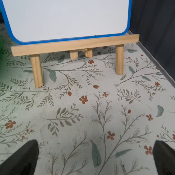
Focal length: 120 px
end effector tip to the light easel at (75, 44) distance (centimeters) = 16.2
